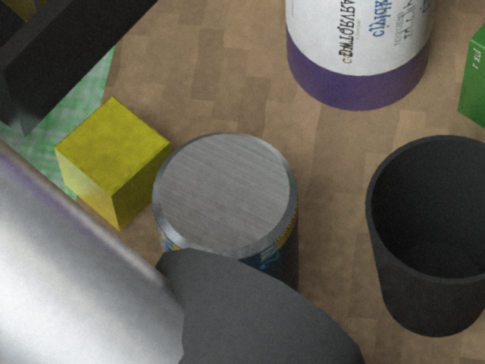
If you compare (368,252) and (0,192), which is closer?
(0,192)

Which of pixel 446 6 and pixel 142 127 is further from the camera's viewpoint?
pixel 446 6

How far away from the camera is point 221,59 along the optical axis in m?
0.906

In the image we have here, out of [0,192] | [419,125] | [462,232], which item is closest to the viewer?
[0,192]

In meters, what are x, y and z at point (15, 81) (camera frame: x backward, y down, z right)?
(-0.837, -0.058, -0.130)

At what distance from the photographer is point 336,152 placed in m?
0.871

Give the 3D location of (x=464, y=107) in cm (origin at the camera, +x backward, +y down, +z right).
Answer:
(-87.2, -4.5, 13.2)

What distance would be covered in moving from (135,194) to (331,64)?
0.447 ft

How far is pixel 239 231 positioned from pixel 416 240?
146 millimetres

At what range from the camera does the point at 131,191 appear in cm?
82.7

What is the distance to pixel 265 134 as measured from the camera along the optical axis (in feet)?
2.883

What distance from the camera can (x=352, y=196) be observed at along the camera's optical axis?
85.6cm

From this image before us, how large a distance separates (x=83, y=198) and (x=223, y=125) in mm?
96

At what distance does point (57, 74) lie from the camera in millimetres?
873

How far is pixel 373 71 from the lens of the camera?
2.774ft

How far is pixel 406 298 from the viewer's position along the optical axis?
763 mm

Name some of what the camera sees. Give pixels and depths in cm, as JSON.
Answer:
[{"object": "cup", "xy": [430, 233], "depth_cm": 82.7}, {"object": "can", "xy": [230, 202], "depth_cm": 73.3}]

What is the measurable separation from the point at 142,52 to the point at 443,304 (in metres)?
0.271
